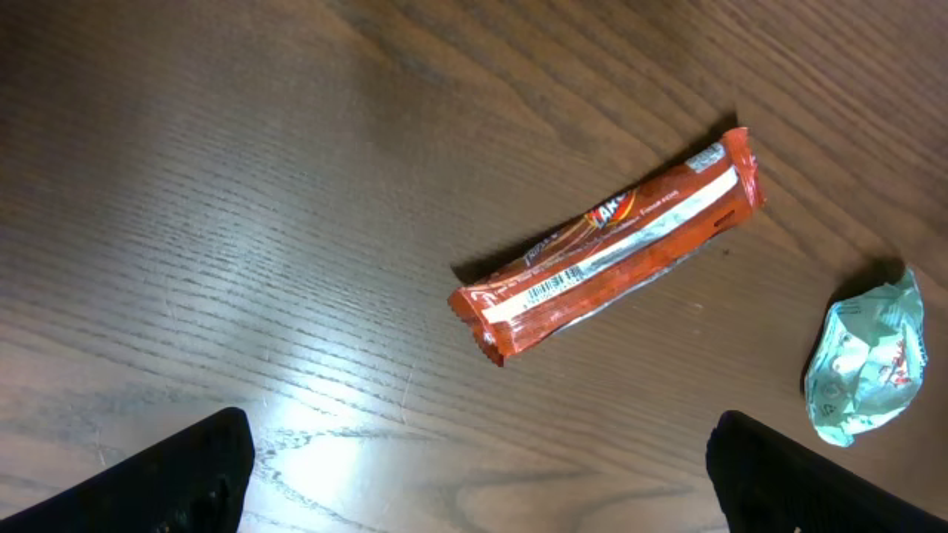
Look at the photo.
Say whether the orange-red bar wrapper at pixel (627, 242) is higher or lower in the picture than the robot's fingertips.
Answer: higher
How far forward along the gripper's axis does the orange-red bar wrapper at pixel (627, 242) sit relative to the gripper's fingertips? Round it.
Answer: 15 cm
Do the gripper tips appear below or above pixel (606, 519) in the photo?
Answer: above
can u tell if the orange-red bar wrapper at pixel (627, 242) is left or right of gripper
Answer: right
